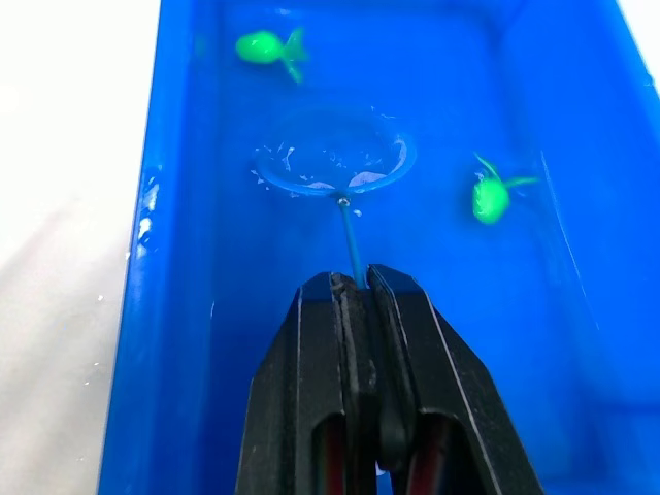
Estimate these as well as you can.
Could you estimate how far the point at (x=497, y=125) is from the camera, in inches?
8.2 inches
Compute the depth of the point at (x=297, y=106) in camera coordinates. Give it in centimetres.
19.1 centimetres
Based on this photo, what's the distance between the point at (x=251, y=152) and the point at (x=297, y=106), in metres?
0.033 metres
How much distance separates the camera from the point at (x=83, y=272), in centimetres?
17.0 centimetres
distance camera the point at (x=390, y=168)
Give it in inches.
7.1 inches
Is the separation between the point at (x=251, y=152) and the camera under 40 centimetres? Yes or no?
Yes
